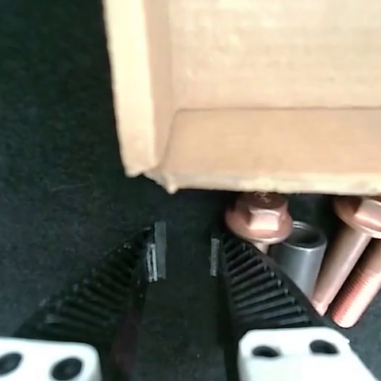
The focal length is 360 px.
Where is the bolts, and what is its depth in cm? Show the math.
Pixel: (265, 217)
Edges: (225, 219), (292, 219)
Apparent size = 292 - 225 = 67 px
Real size ~ 2.1 cm
Depth = focal length * real size / apparent size = 360 * 2.1 / 67 = 11.3 cm
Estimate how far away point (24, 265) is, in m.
0.143
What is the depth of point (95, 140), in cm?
12.1
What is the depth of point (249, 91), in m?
0.101
